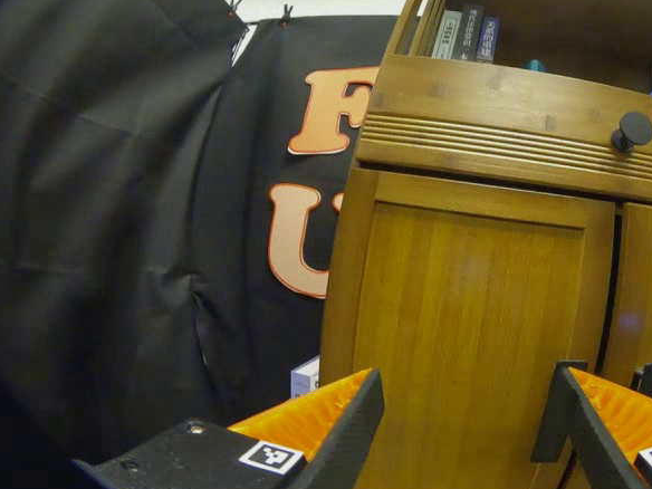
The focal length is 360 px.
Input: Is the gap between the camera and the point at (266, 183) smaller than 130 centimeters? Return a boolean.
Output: true
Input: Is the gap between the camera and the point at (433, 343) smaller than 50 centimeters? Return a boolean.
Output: true
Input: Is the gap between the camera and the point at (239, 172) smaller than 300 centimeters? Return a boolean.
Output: true
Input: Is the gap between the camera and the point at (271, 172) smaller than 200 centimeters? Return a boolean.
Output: true
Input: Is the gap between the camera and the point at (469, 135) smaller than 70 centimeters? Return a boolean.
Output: true
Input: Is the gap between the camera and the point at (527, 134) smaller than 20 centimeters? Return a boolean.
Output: false
